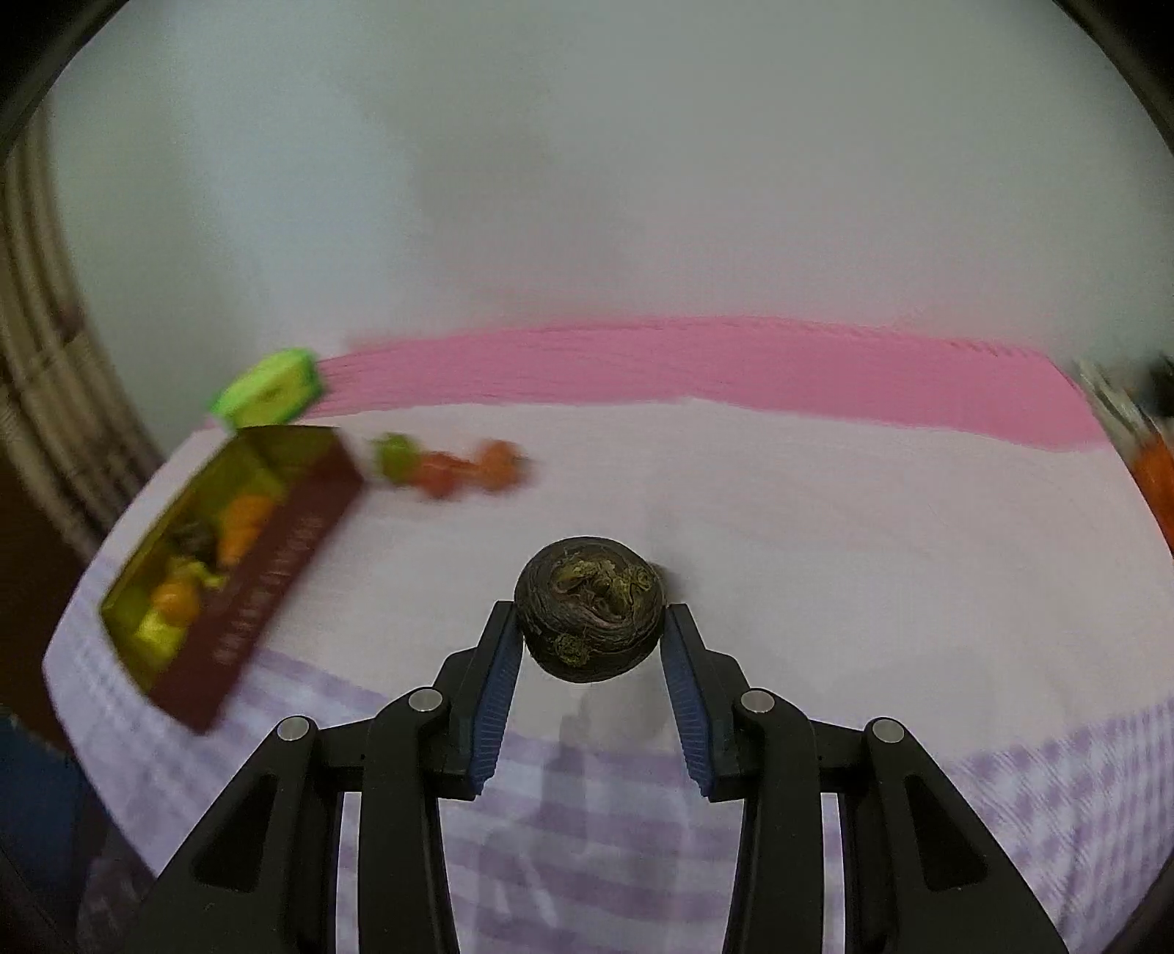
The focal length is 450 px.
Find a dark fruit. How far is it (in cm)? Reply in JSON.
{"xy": [590, 617], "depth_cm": 10.5}
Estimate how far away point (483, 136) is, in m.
0.319
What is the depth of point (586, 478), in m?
0.280
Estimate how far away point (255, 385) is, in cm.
37.6
